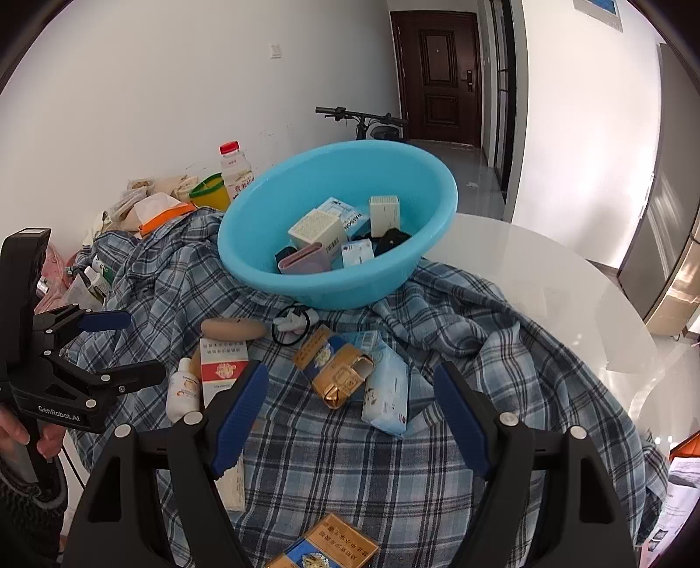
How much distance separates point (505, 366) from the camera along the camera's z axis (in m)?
0.221

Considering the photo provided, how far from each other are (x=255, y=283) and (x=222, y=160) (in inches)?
14.64

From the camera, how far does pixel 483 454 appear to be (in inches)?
2.42

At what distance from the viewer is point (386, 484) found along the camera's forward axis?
0.188 meters

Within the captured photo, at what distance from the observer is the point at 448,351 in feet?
0.848

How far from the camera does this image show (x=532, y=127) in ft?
3.119

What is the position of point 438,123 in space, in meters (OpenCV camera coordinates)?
(1.309, -2.493, 3.212)

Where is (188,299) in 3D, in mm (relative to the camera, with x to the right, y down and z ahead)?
(-233, 9, 343)

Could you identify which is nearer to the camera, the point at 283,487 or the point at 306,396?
the point at 283,487

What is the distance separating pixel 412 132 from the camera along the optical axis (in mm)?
3466

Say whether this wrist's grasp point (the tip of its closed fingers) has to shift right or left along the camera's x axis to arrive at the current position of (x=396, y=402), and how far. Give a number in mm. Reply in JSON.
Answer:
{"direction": "right", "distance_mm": 41}

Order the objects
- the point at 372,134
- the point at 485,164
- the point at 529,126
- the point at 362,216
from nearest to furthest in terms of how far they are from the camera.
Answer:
the point at 362,216 → the point at 529,126 → the point at 372,134 → the point at 485,164

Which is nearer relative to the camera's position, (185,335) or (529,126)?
(185,335)

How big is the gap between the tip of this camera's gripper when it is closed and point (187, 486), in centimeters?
9.5

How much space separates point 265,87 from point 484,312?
136.2 cm

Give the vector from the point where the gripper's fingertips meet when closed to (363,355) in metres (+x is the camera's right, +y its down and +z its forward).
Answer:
(0.012, 0.016, 0.093)

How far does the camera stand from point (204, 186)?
25.03 inches

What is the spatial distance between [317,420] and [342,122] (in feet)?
6.994

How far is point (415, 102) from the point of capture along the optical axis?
3105 millimetres

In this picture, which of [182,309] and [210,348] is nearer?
[210,348]

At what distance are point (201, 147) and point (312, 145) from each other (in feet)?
2.870

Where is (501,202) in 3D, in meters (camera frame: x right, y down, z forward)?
(1.342, -0.802, 2.001)

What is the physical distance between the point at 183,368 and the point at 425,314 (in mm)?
292

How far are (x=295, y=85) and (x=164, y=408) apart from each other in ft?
5.302

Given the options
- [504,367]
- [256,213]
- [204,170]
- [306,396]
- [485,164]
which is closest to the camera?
[504,367]

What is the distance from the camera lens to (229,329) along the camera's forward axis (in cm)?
27.2

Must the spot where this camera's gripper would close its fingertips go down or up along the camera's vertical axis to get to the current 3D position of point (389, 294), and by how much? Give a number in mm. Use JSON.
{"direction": "up", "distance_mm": 35}
